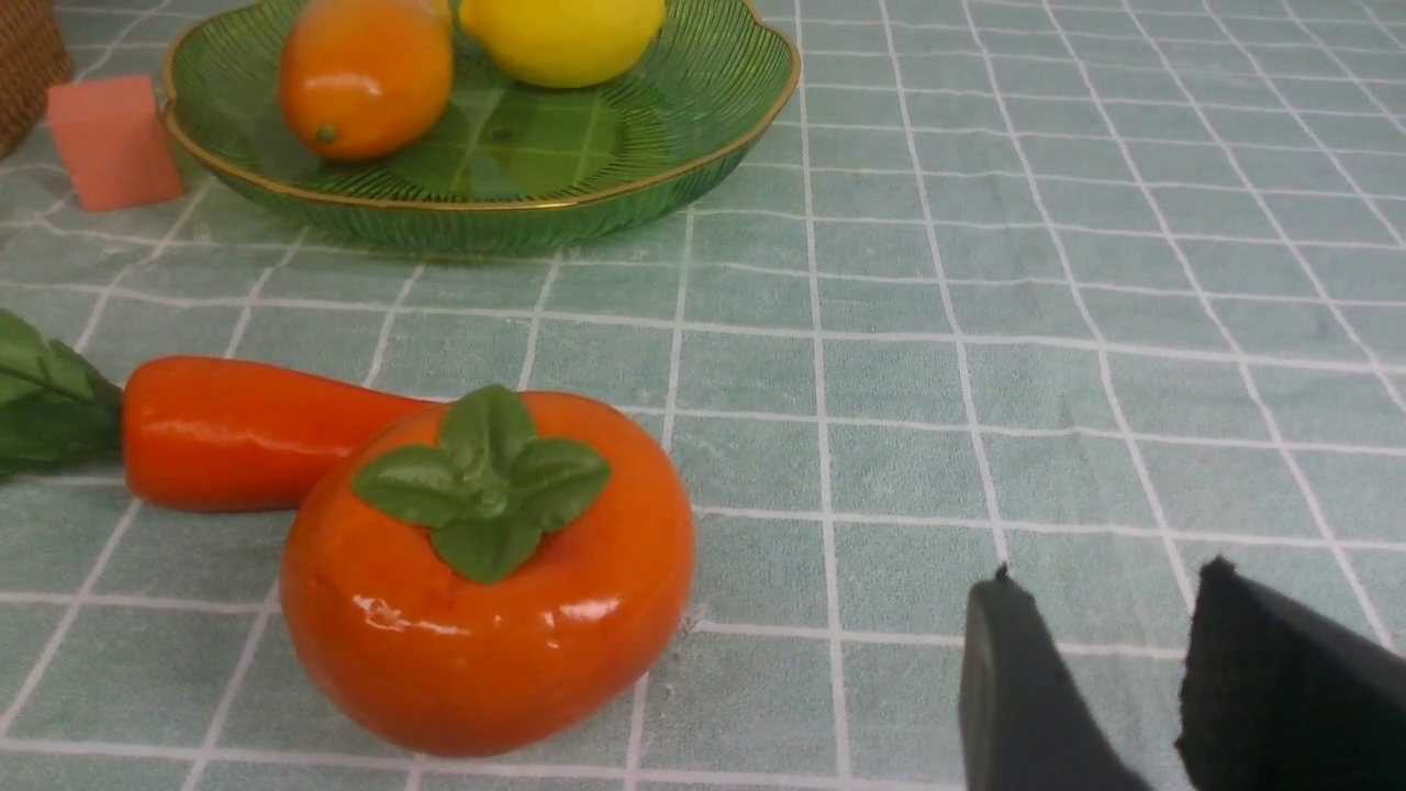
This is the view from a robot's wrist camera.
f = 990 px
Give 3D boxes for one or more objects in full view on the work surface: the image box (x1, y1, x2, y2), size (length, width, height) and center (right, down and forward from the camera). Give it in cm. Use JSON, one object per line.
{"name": "orange persimmon", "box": [281, 386, 694, 757], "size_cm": [8.3, 7.1, 6.2], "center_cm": [-4.2, 4.5, 22.4]}

